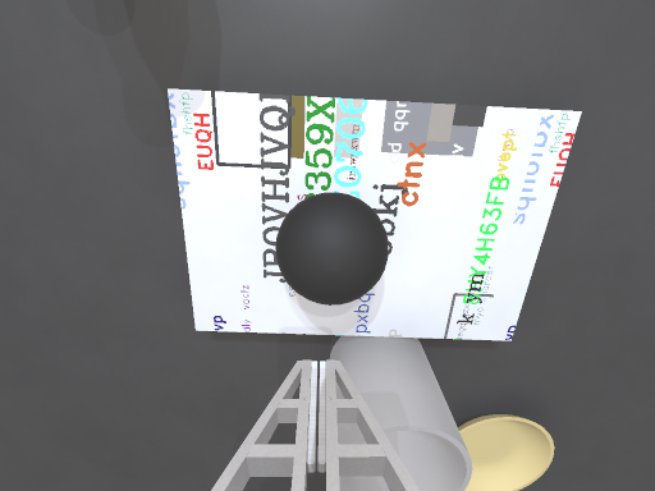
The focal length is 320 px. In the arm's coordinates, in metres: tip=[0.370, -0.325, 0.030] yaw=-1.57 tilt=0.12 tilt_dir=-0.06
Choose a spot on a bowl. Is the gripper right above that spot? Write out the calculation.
Bowl: at (505, 452)
Spot straight below the gripper: (319, 301)
Error right in the image: about 0.163 m
Error up in the image: about -0.193 m
Image right, in the arm's axes = (cos(yaw), sin(yaw)) = (cos(-1.57), sin(-1.57)) = (0.001, -1.000)
Image up, in the arm's axes = (-sin(yaw), cos(yaw)) = (1.000, 0.001)
Move = error right * image right + error up * image up = 0.163 * (0.001, -1.000) + (-0.193) * (1.000, 0.001) = (-0.193, -0.163) m
Target = tip + move = (0.370, -0.325) + (-0.193, -0.163) = (0.177, -0.488) m
Distance to move = sqrt((-0.193)^2 + (-0.163)^2) = 0.253 m
Lined up (within 0.02 m)? 0.253 >= 0.02, so no
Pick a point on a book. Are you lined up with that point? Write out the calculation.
Book: at (392, 156)
Spot straight below the gripper: (319, 301)
Error right in the image: about 0.039 m
Error up in the image: about 0.062 m
Image right, in the arm's axes = (cos(yaw), sin(yaw)) = (cos(-1.57), sin(-1.57)) = (0.001, -1.000)
Image up, in the arm's axes = (-sin(yaw), cos(yaw)) = (1.000, 0.001)
Move = error right * image right + error up * image up = 0.039 * (0.001, -1.000) + 0.062 * (1.000, 0.001) = (0.062, -0.039) m
Target = tip + move = (0.370, -0.325) + (0.062, -0.039) = (0.432, -0.364) m
Distance to move = sqrt(0.062^2 + (-0.039)^2) = 0.073 m
Lined up (within 0.02 m)? 0.073 >= 0.02, so no
